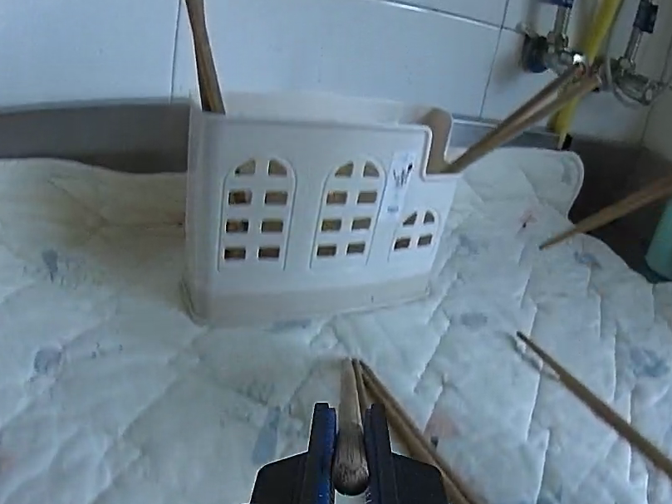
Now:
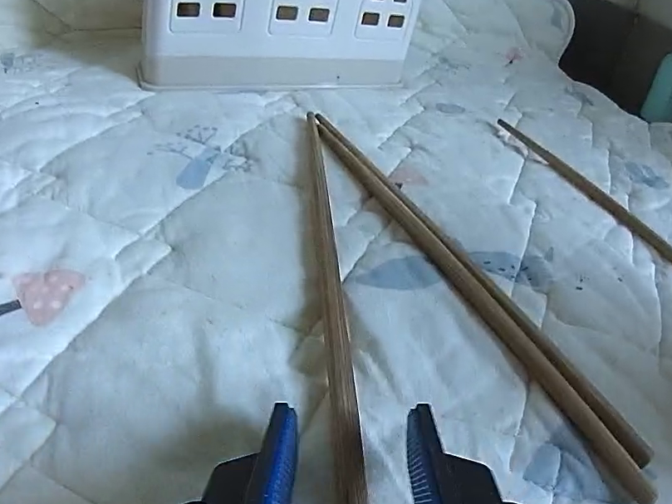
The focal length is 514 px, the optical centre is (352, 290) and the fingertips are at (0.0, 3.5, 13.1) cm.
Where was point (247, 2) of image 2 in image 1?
[290, 245]
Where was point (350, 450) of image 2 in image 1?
out of view
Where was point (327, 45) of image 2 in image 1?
[363, 273]
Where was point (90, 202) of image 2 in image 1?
[181, 484]
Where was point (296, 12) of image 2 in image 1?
[335, 249]
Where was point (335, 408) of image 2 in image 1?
out of view
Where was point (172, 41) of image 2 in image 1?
[220, 280]
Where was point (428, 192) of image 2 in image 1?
[459, 444]
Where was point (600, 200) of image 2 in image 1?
[605, 415]
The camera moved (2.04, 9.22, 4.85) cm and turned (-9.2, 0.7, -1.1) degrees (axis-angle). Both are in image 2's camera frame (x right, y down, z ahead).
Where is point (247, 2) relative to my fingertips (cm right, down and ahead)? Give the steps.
Match in image 1: (290, 245)
Lens distortion: too large to triangulate
Estimated depth ≈ 27.0 cm
Right of the camera ≈ -6.3 cm
Down from the camera ≈ -17.4 cm
Offset = (right, down, depth) - fingertips = (-6.3, -17.4, 27.0) - (0.0, 3.5, 13.1) = (-6.3, -20.9, 13.9) cm
Between the fingers? no
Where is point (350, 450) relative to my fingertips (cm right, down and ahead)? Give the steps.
Match in image 1: out of view, so can't triangulate
Estimated depth ≈ 13.2 cm
Right of the camera ≈ 0.0 cm
Down from the camera ≈ 4.3 cm
Offset = (right, down, depth) - fingertips = (0.0, 4.3, 13.2) - (0.0, 3.5, 13.1) = (0.0, 0.8, 0.1) cm
Between the fingers? yes
